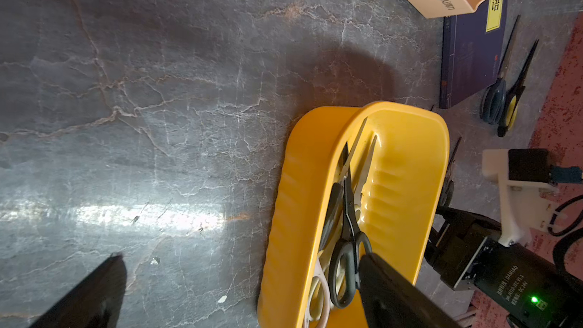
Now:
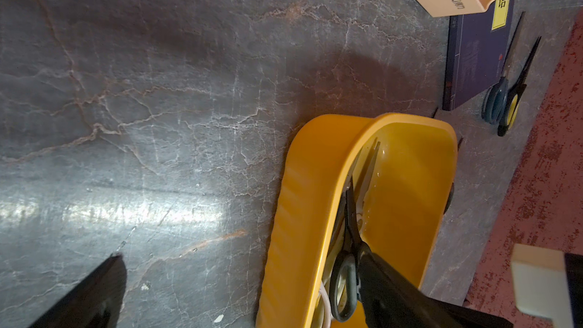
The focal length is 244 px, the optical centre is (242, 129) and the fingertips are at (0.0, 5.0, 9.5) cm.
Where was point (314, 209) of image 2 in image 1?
[310, 194]
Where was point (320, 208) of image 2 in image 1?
[315, 192]
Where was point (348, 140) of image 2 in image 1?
[339, 127]
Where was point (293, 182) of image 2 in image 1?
[293, 170]
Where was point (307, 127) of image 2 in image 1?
[304, 118]
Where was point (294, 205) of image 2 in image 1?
[294, 191]
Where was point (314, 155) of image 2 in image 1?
[311, 141]
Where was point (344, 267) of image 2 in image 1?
[342, 255]
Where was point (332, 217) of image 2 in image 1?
[325, 201]
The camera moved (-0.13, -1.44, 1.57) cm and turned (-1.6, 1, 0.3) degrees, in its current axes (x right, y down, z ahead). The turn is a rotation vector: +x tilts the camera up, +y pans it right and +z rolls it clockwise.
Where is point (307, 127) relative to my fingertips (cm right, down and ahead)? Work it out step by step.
Match in image 1: (304, 118)
Lens distortion: small
With the camera's turn undone = (304, 118) rotated by (1.6, -1, -0.3) degrees = (300, 111)
Parallax in y = 111 − 127 = -16 px
Pixels from centre = 111 − 129 = -18 px
Depth = (focal length × move down − pixels from centre × move ahead) ÷ parallax = (244 × (-1.44) − (-18) × 1.57) ÷ (-16) = (-351.36 − (-28.26)) ÷ (-16) = -323.1 ÷ (-16) = 20.2 cm
Right of the camera = (x − centre x) × depth ÷ focal length = (307 − 242) × 20.2 ÷ 244 = 5.4 cm
Down from the camera = (y − centre y) × depth ÷ focal length = (127 − 129) × 20.2 ÷ 244 = -0.2 cm
From the fingertips = (right, down, depth) − fingertips = (5.4, -0.2, 20.2) − (0.0, 5.0, 9.5) = (5.4, -5.2, 10.7) cm
Is that point where the fingertips would close? no
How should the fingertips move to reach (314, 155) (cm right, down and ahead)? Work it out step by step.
Match in image 1: (311, 141)
Lens distortion: small
With the camera's turn undone = (311, 141) rotated by (1.6, -1, -0.3) degrees = (306, 134)
Parallax in y = 134 − 155 = -21 px
Pixels from centre = 134 − 129 = 5 px
Depth = (focal length × move down − pixels from centre × move ahead) ÷ parallax = (244 × (-1.44) − 5 × 1.57) ÷ (-21) = (-351.36 − 7.85) ÷ (-21) = -359.21 ÷ (-21) = 17.1 cm
Right of the camera = (x − centre x) × depth ÷ focal length = (314 − 242) × 17.1 ÷ 244 = 5.0 cm
Down from the camera = (y − centre y) × depth ÷ focal length = (155 − 129) × 17.1 ÷ 244 = 1.8 cm
From the fingertips = (right, down, depth) − fingertips = (5.0, 1.8, 17.1) − (0.0, 5.0, 9.5) = (5.0, -3.2, 7.6) cm
Is that point where the fingertips would close? no
